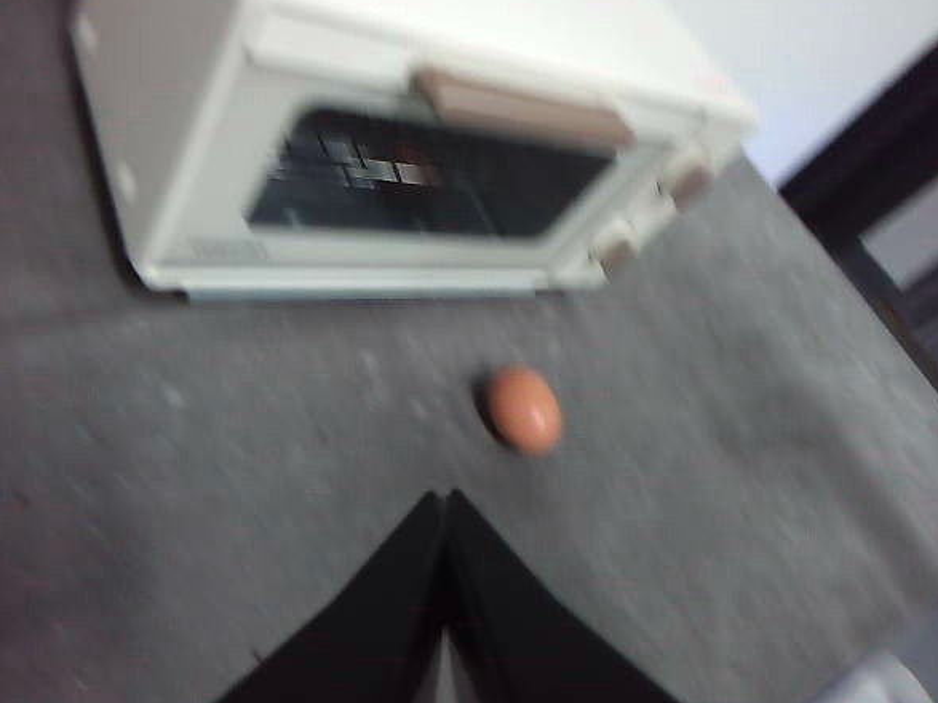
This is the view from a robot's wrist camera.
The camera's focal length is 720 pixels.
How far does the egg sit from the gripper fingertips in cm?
34.7 centimeters
